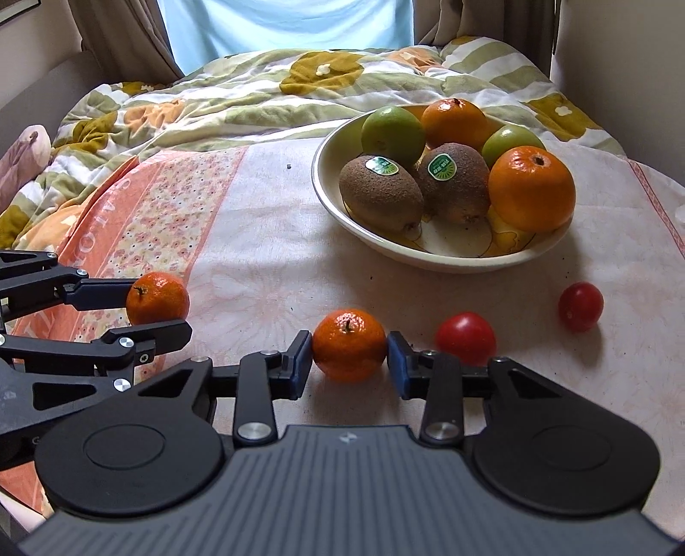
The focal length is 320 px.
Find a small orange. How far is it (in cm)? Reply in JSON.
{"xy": [348, 342], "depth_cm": 12.9}
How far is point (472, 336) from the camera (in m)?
0.15
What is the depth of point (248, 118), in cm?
72.2
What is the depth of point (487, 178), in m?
0.19
